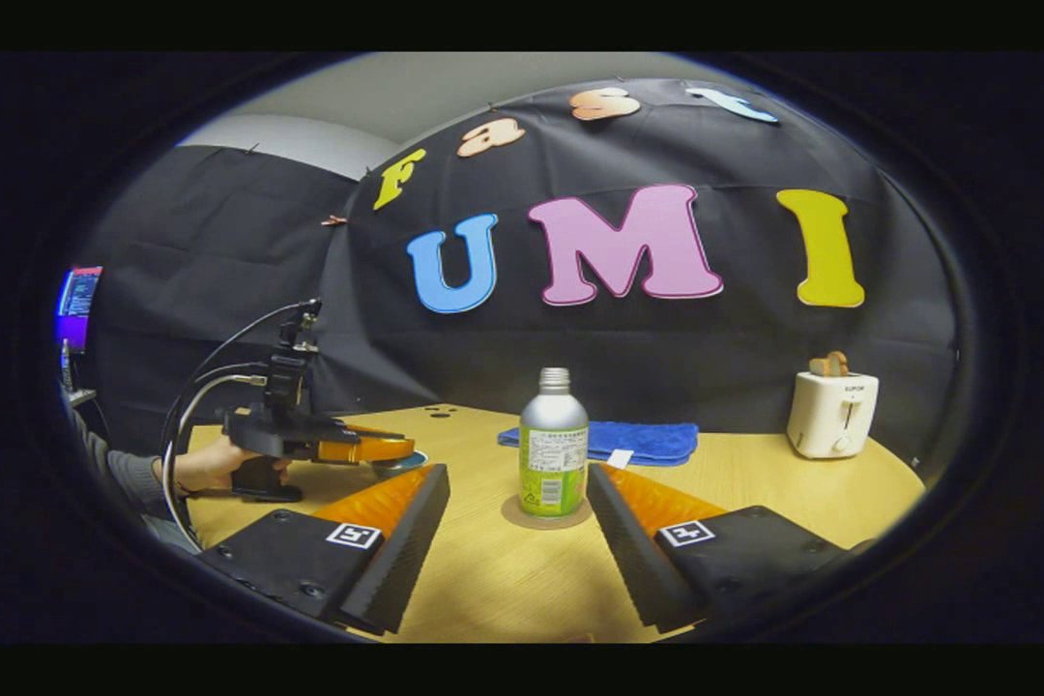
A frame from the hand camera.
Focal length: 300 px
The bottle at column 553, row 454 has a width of 6.1 cm.
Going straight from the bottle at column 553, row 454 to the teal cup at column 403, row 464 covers 19.0 cm.
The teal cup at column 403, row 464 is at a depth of 31.7 cm.
